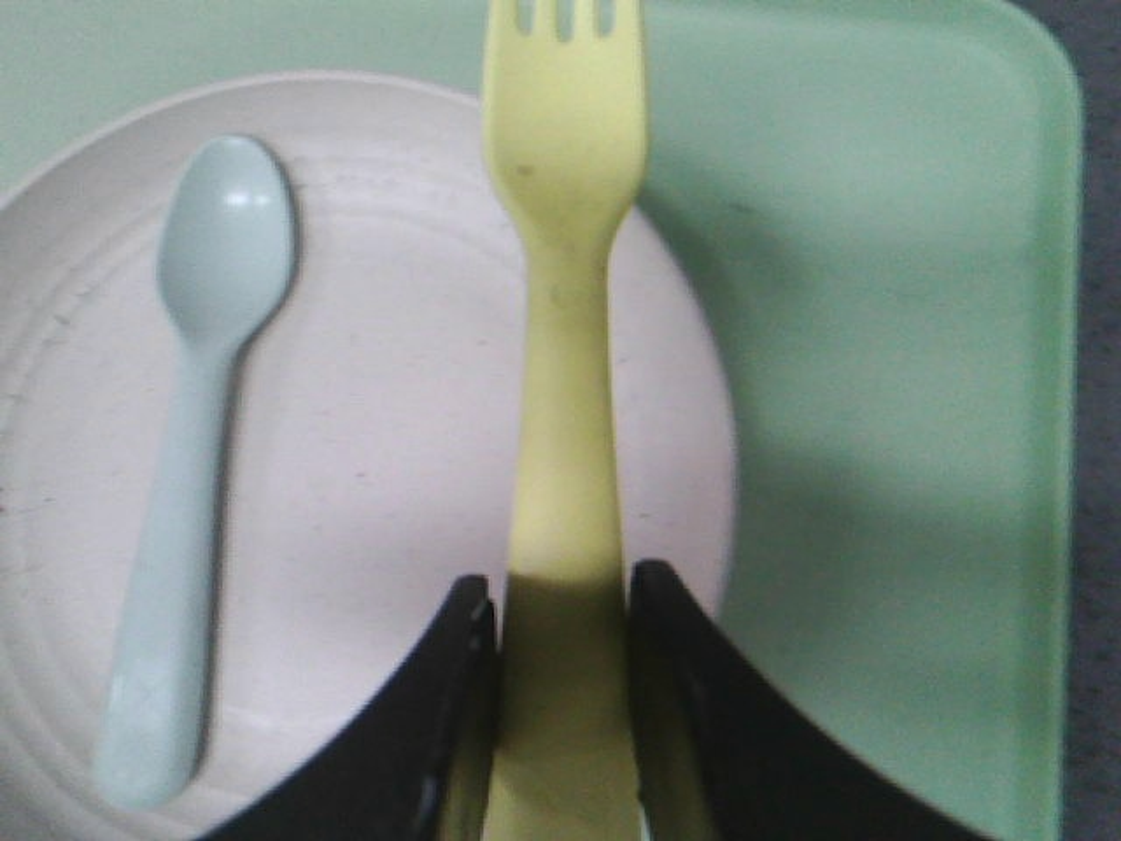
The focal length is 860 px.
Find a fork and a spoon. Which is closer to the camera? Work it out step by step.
Fork: at (564, 314), depth ≈ 12.4 cm
Spoon: at (191, 437), depth ≈ 21.9 cm
Depths: 12.4 < 21.9
Closer to the camera: fork
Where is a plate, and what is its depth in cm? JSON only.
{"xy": [386, 526], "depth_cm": 21.6}
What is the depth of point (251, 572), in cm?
21.4
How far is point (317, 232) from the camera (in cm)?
23.0
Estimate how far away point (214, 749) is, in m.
0.21
